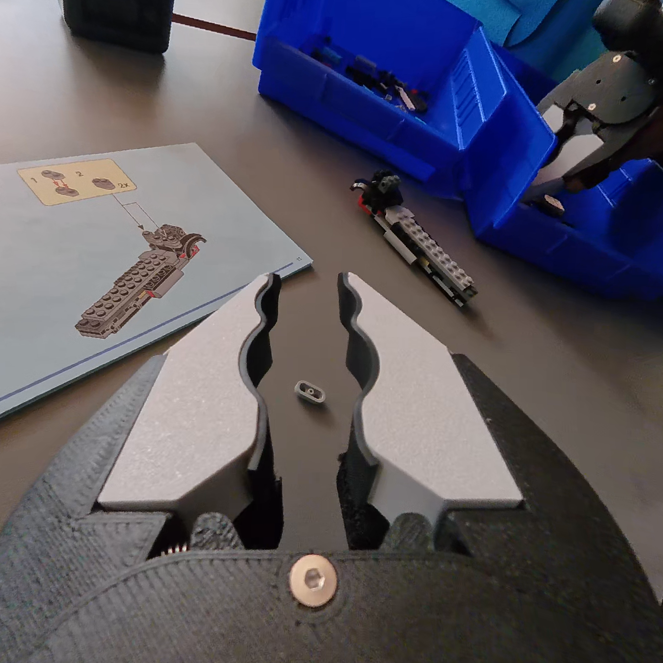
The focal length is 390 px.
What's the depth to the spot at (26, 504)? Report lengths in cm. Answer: 6
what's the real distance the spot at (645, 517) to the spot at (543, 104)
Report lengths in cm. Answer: 37
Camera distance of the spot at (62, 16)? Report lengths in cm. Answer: 28
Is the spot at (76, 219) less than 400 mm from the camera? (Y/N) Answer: Y
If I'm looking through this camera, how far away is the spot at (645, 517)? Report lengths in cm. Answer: 26
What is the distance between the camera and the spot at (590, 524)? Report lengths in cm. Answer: 6
